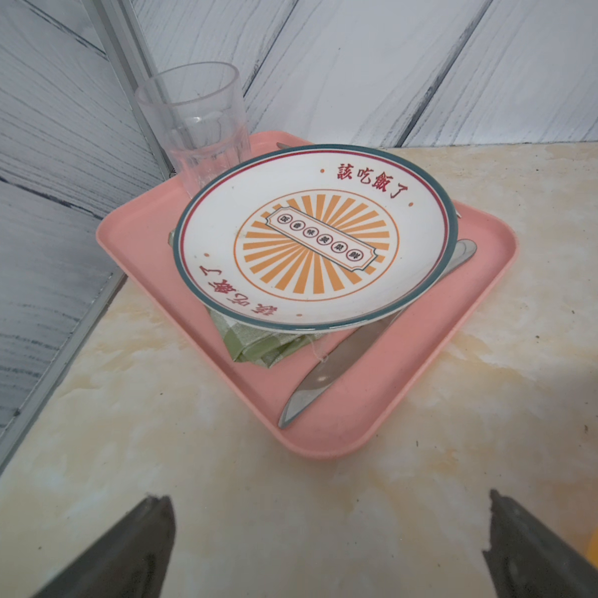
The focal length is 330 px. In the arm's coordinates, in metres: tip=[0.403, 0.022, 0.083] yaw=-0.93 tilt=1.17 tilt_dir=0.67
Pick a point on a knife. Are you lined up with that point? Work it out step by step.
Knife: at (323, 373)
Going straight down, the gripper lands at: (326, 541)
Offset right in the image ≈ 0.001 m
Offset up in the image ≈ 0.077 m
Image right, in the arm's axes = (cos(yaw), sin(yaw)) = (cos(-0.93), sin(-0.93)) = (0.598, -0.802)
Image up, in the arm's axes = (-sin(yaw), cos(yaw)) = (0.802, 0.598)
Move = offset right × image right + offset up × image up = 0.001 × (0.598, -0.802) + 0.077 × (0.802, 0.598) = (0.062, 0.045) m
New position = tip + move = (0.403, 0.022) + (0.062, 0.045) = (0.465, 0.067) m
Length of the move = √(0.062² + 0.045²) = 0.077 m
Lined up (within 0.02 m)? 0.077 ≥ 0.02, so no
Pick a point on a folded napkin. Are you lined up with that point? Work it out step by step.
Folded napkin: at (256, 345)
Going straight down, the gripper lands at: (326, 541)
Offset right in the image ≈ -0.036 m
Offset up in the image ≈ 0.086 m
Image right, in the arm's axes = (cos(yaw), sin(yaw)) = (cos(-0.93), sin(-0.93)) = (0.598, -0.802)
Image up, in the arm's axes = (-sin(yaw), cos(yaw)) = (0.802, 0.598)
Move = offset right × image right + offset up × image up = -0.036 × (0.598, -0.802) + 0.086 × (0.802, 0.598) = (0.047, 0.080) m
New position = tip + move = (0.403, 0.022) + (0.047, 0.080) = (0.450, 0.102) m
Length of the move = √(0.047² + 0.080²) = 0.093 m
Lined up (within 0.02 m)? 0.093 ≥ 0.02, so no
